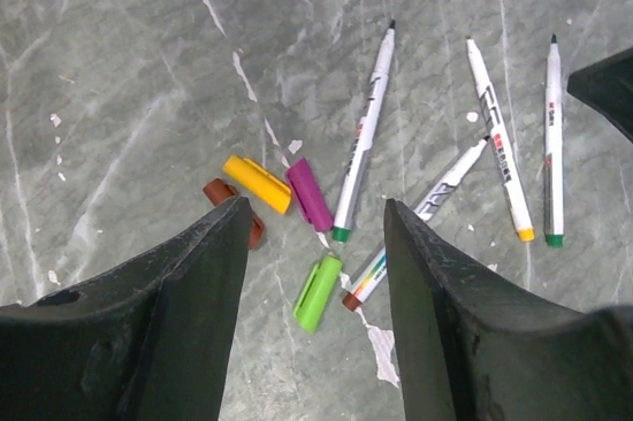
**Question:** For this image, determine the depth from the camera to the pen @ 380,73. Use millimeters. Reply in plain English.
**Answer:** Maybe 294 mm.

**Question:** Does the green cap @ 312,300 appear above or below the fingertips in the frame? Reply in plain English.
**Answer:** In the frame, the green cap @ 312,300 is below the fingertips.

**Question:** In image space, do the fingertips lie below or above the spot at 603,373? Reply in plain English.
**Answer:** The fingertips appear above the spot at 603,373 in the shot.

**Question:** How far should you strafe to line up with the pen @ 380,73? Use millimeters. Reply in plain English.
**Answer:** 30 mm right or so.

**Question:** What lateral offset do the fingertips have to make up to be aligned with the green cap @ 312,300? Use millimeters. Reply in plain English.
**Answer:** It comes to 8 mm left.

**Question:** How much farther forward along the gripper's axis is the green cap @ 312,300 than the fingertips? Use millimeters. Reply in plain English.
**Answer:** 27 mm ahead.

